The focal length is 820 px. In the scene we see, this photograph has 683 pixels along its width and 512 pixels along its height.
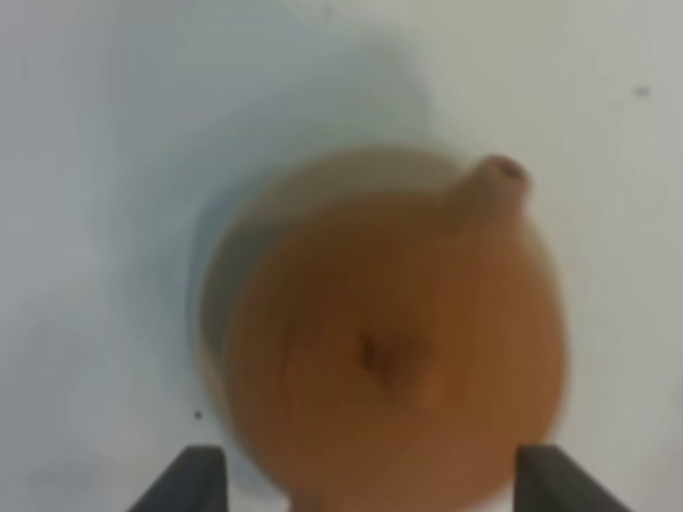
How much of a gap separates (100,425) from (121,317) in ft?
0.111

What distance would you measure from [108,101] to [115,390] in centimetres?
8.5

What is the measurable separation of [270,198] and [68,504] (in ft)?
0.368

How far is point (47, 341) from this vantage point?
0.245 meters

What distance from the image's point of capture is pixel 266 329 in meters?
0.217

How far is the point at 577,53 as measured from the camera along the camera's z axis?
23.4 cm

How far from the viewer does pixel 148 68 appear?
23.5 centimetres

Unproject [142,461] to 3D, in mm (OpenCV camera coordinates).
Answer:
(-61, 62, 251)

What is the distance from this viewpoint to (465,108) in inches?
9.24

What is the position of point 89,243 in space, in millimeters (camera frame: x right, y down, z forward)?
(-74, -4, 241)

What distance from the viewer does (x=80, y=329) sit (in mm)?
245

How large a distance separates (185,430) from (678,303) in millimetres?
154

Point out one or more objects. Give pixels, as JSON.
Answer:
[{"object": "teapot", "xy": [389, 356]}]

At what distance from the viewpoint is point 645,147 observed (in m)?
0.240

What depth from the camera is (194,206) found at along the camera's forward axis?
24.1cm
